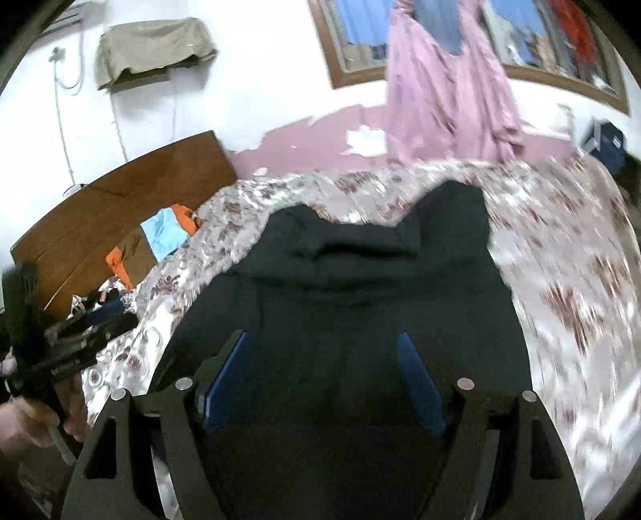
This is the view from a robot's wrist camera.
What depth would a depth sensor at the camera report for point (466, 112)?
Roughly 78.6cm.
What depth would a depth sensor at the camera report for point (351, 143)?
Roughly 119.6cm.
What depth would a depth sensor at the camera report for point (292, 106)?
Roughly 117.8cm.
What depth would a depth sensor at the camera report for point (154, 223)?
Roughly 100.6cm.
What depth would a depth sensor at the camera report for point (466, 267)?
Roughly 31.3cm.
